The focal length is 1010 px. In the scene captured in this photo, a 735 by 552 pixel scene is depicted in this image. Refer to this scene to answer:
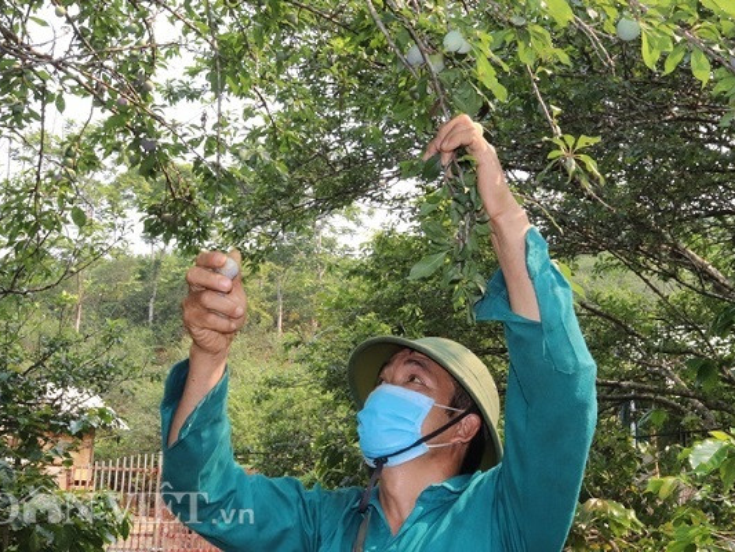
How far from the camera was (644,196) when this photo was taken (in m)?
6.58

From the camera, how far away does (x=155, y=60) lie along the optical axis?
412cm

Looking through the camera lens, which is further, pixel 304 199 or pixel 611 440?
pixel 304 199

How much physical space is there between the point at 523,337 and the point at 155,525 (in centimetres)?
1233

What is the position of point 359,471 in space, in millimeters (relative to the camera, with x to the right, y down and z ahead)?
(-51, 1204, 6242)

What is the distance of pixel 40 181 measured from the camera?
4244mm

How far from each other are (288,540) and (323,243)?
30808mm

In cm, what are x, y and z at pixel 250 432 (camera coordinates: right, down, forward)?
(-262, 350, 2259)

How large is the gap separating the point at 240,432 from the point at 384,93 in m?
18.4

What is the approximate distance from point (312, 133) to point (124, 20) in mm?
2915

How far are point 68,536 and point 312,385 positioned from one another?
7.51m

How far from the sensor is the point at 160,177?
173 inches

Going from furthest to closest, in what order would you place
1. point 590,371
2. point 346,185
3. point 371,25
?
point 346,185 → point 371,25 → point 590,371

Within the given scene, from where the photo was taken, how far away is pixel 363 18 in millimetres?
3590

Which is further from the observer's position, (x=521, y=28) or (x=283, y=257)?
(x=283, y=257)

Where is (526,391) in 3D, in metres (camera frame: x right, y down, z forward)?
(0.25, 0.18, 1.63)

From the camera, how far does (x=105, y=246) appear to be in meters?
6.48

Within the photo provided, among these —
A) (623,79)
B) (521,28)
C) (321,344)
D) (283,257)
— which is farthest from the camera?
(283,257)

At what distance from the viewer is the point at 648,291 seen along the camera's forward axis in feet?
35.7

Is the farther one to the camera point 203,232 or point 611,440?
point 611,440

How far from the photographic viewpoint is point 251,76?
13.9 feet

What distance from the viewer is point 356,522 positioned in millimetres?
1970

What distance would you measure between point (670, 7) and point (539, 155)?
434 centimetres
